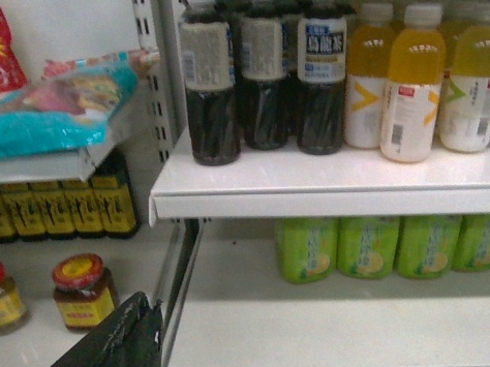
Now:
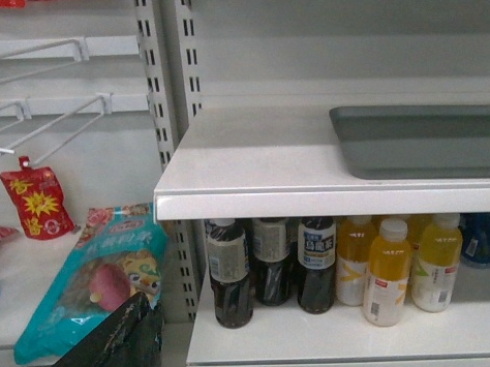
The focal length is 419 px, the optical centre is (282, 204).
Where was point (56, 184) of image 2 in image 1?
[1, 19]
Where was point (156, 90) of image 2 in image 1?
out of view
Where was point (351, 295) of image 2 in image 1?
[366, 130]
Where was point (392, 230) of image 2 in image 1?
[422, 8]
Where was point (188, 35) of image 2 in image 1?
out of view
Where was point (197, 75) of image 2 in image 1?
out of view
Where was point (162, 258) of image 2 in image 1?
[130, 99]
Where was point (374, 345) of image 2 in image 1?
[397, 178]
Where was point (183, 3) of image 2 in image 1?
out of view
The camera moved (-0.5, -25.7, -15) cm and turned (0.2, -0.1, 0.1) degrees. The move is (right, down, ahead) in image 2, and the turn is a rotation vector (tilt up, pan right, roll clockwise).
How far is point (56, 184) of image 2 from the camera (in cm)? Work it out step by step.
Same point in image 1: (1, 19)
Lens distortion: small
Corrected for the turn = (1, 19) rotated by (-0.2, 0.1, -0.1) degrees = (2, 21)
Parallax in y = 21 - 184 = -163 px
Pixels from centre = 21 - 204 = -183 px
Depth = (focal length · move down - pixels from centre · move ahead) / parallax = (419 · (-25.7) - (-183) · (-15)) / (-163) = (-10768.3 - 2745) / (-163) = -13513.3 / (-163) = 82.9 cm
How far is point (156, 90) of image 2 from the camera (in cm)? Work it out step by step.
Same point in image 1: out of view, so can't triangulate
Depth by eye ≈ 78.4 cm
